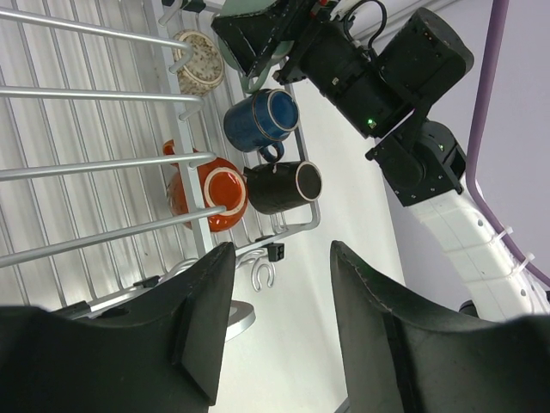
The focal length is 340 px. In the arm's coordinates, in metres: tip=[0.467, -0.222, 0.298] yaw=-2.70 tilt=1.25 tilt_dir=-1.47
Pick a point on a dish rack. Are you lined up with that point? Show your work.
Dish rack: at (84, 267)
Spot straight below the gripper: (97, 271)
Gap right in the image ≈ -0.013 m
Gap up in the image ≈ 0.003 m
Image right, in the arm's axes = (cos(yaw), sin(yaw)) = (cos(-2.70), sin(-2.70)) = (-0.904, -0.427)
Image up, in the arm's axes = (-sin(yaw), cos(yaw)) = (0.427, -0.904)
Move = gap right × image right + gap up × image up = -0.013 × (-0.904, -0.427) + 0.003 × (0.427, -0.904) = (0.013, 0.003) m
New position = tip + move = (0.467, -0.222) + (0.013, 0.003) = (0.480, -0.219) m
Length of the move = √(0.013² + 0.003²) = 0.013 m
Lined up (within 0.02 m)? 0.013 < 0.02, so yes
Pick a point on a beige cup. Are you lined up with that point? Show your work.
Beige cup: at (201, 75)
Spot straight below the gripper: (97, 271)
Gap right in the image ≈ 0.055 m
Gap up in the image ≈ 0.207 m
Image right, in the arm's axes = (cos(yaw), sin(yaw)) = (cos(-2.70), sin(-2.70)) = (-0.904, -0.427)
Image up, in the arm's axes = (-sin(yaw), cos(yaw)) = (0.427, -0.904)
Move = gap right × image right + gap up × image up = 0.055 × (-0.904, -0.427) + 0.207 × (0.427, -0.904) = (0.039, -0.211) m
New position = tip + move = (0.467, -0.222) + (0.039, -0.211) = (0.506, -0.433) m
Length of the move = √(0.039² + (-0.211)²) = 0.215 m
Lined up (within 0.02 m)? 0.215 ≥ 0.02, so no
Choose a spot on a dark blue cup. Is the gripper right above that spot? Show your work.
Dark blue cup: at (262, 120)
Spot straight below the gripper: (97, 271)
Gap right in the image ≈ 0.119 m
Gap up in the image ≈ 0.166 m
Image right, in the arm's axes = (cos(yaw), sin(yaw)) = (cos(-2.70), sin(-2.70)) = (-0.904, -0.427)
Image up, in the arm's axes = (-sin(yaw), cos(yaw)) = (0.427, -0.904)
Move = gap right × image right + gap up × image up = 0.119 × (-0.904, -0.427) + 0.166 × (0.427, -0.904) = (-0.037, -0.201) m
New position = tip + move = (0.467, -0.222) + (-0.037, -0.201) = (0.430, -0.423) m
Length of the move = √((-0.037)² + (-0.201)²) = 0.204 m
Lined up (within 0.02 m)? 0.204 ≥ 0.02, so no
